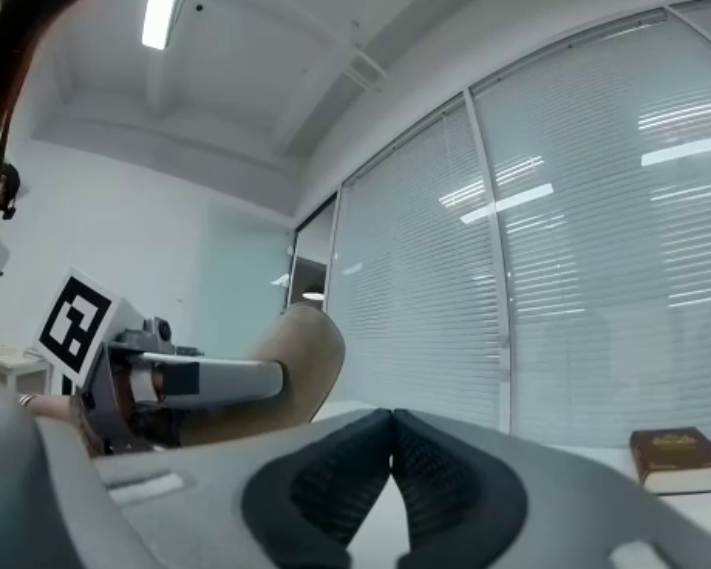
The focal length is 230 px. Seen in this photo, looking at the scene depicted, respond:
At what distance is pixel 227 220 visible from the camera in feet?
7.077

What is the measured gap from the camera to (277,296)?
7.505 ft

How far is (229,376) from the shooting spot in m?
0.139

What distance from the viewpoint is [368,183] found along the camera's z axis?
4.904ft

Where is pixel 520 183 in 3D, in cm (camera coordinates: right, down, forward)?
(55.4, -36.0, 64.6)

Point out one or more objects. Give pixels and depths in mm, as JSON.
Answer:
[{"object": "case", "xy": [302, 365], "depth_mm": 187}]

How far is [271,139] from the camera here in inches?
101.50

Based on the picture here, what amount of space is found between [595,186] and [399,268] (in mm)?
815

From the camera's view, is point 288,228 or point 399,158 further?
point 288,228

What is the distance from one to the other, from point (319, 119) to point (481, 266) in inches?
102.07

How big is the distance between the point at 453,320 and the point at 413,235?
450 millimetres

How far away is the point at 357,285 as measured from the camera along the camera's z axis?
4.236 feet

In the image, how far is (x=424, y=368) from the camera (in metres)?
0.815

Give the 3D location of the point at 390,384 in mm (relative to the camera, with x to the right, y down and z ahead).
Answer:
(140, 426, 934)

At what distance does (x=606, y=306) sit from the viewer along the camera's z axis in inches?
14.97

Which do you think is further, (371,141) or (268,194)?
(268,194)

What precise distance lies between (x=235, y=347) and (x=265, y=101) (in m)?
2.510

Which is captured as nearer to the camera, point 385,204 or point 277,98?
point 385,204
